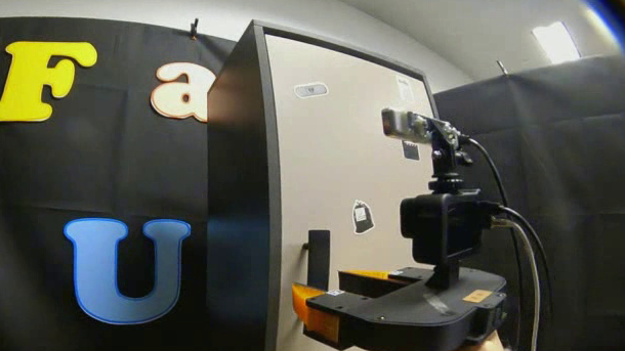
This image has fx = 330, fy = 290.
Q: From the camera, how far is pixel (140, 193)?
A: 745 millimeters
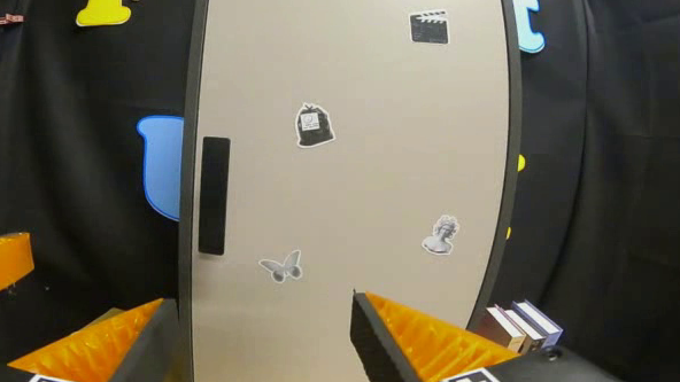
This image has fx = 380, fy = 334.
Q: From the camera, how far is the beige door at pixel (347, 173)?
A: 372 millimeters
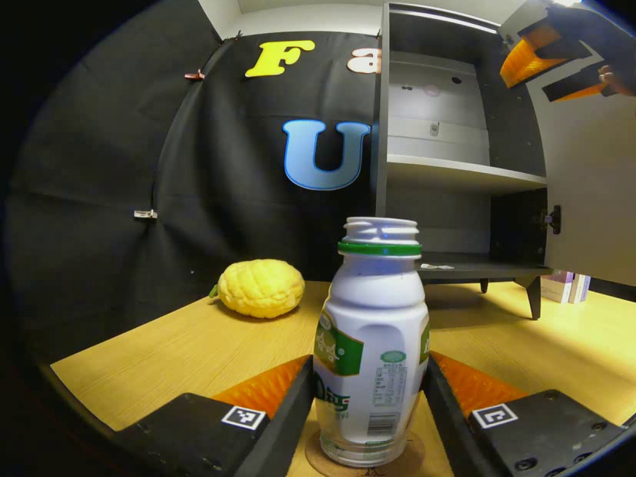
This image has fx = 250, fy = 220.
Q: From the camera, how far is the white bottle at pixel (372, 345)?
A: 90 millimeters
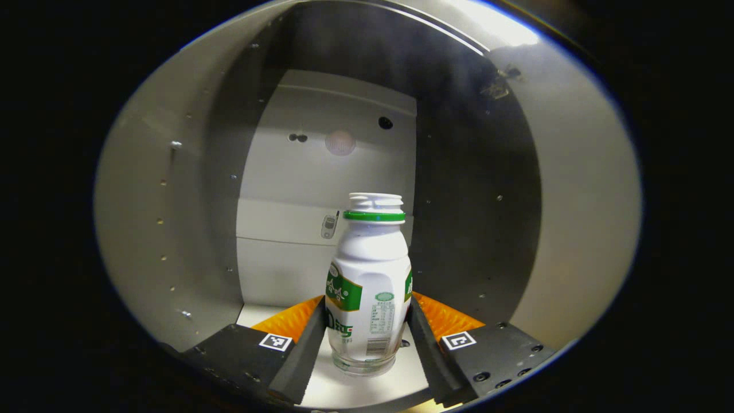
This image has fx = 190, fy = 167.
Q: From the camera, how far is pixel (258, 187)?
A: 285 millimeters
